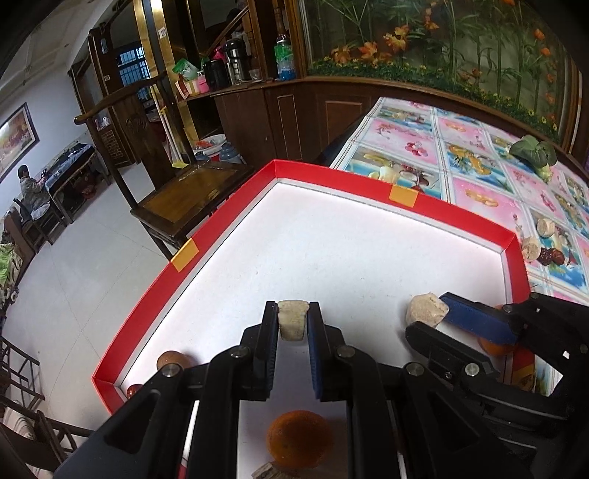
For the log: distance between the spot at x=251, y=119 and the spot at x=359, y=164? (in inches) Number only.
51.8
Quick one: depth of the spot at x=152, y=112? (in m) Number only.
2.363
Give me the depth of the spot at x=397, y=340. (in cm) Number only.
12.2
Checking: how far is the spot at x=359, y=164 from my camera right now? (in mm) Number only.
264
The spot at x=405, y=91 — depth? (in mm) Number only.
885
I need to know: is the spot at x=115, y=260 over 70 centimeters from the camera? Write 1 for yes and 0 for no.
1
